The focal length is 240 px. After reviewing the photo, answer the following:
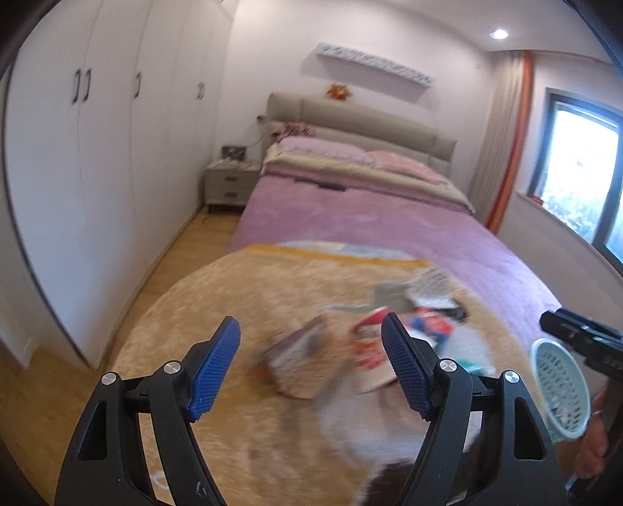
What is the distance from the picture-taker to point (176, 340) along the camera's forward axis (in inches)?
8.70

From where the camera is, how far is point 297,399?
0.661 ft

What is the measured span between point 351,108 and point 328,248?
1894mm

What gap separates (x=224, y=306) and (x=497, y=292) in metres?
1.01

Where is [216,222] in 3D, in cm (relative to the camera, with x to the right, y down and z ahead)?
(-77.6, -28.6, 183.9)

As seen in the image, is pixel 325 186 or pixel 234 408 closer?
pixel 234 408

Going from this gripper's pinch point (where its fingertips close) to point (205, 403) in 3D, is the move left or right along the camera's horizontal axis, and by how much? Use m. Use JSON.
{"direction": "left", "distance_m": 0.037}

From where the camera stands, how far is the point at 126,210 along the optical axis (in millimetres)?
883

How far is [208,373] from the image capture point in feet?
0.24

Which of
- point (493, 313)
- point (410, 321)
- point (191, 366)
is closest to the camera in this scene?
point (191, 366)

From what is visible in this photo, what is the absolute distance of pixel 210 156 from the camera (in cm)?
196.5

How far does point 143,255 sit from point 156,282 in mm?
172

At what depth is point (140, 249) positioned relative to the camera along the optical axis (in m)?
1.07

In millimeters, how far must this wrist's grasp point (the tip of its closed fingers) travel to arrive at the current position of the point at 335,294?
200

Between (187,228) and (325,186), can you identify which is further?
(187,228)

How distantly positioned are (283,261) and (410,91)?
7.816ft

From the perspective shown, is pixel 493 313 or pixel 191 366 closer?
pixel 191 366

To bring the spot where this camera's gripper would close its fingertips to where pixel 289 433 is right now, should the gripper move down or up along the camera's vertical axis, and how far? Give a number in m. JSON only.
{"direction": "down", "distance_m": 0.122}

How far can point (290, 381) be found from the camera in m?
0.19

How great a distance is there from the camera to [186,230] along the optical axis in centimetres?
167.0

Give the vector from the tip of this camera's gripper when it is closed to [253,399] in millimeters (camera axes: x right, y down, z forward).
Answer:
(-55, 98, 61)

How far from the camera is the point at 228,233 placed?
174.0cm

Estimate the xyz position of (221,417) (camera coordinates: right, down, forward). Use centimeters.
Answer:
(-8.1, 14.3, 16.9)

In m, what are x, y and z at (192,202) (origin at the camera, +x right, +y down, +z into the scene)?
(-0.976, -0.451, 1.764)

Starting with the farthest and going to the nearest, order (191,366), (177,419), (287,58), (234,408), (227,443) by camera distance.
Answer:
(287,58) → (234,408) → (227,443) → (191,366) → (177,419)

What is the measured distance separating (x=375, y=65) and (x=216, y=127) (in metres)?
1.59

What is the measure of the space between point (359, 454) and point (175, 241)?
1.73m
